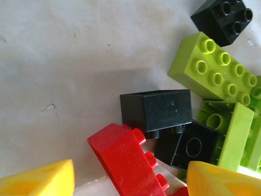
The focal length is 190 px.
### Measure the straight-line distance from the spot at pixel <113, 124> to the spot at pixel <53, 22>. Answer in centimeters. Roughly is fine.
Just about 7 cm.

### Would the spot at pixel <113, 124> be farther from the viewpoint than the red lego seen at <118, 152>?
yes

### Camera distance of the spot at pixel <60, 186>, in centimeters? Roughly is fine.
8 cm.

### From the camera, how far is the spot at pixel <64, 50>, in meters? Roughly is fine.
Approximately 0.11 m.

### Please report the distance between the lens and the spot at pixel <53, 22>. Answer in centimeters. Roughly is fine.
I'd say 11 cm.

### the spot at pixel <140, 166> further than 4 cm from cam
yes

